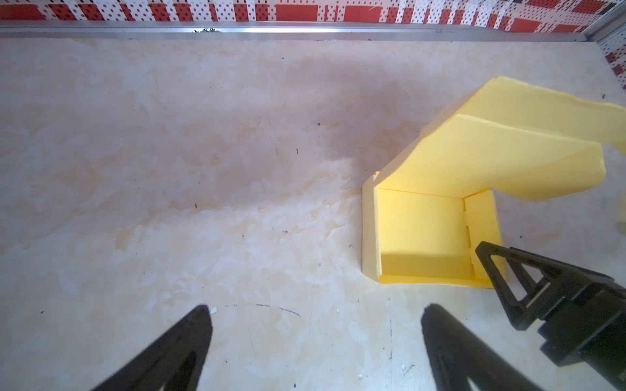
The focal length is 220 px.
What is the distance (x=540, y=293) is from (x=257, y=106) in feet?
1.129

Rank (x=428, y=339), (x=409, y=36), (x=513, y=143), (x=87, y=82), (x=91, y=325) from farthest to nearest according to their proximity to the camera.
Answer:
1. (x=409, y=36)
2. (x=87, y=82)
3. (x=91, y=325)
4. (x=513, y=143)
5. (x=428, y=339)

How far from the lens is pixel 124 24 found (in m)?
0.302

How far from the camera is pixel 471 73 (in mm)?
372

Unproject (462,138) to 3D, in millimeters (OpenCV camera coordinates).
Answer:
(98, -34, 150)

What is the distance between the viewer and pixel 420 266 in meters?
0.269

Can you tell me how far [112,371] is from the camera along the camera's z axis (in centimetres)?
19.3

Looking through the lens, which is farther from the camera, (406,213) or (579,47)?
(579,47)

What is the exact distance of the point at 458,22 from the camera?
0.425 meters

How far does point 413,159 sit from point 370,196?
0.249ft

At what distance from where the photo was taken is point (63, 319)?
19.6cm

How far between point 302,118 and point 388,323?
25.3 cm

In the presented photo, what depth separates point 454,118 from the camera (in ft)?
0.403

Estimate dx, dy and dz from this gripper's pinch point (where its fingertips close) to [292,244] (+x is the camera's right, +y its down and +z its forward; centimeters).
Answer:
(-2.7, 0.3, 15.4)

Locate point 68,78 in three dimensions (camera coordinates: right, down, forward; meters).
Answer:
(-0.283, -0.122, 0.251)

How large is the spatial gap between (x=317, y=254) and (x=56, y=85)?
341mm

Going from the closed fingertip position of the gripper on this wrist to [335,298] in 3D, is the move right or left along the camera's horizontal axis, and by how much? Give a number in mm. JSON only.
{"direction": "right", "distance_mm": 21}

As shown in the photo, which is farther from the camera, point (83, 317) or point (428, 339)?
point (83, 317)

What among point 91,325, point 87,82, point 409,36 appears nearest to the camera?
point 91,325

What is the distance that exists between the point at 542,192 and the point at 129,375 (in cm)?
34.1

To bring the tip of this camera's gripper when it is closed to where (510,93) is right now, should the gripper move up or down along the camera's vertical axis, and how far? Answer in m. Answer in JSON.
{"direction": "up", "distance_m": 0.096}

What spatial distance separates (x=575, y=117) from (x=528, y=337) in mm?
277

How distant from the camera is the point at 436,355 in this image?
0.277 feet

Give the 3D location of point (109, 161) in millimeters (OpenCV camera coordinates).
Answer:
(-223, -32, 236)

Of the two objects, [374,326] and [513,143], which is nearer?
[513,143]

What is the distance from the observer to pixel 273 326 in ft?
0.736

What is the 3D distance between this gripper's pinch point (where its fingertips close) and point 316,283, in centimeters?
15.4
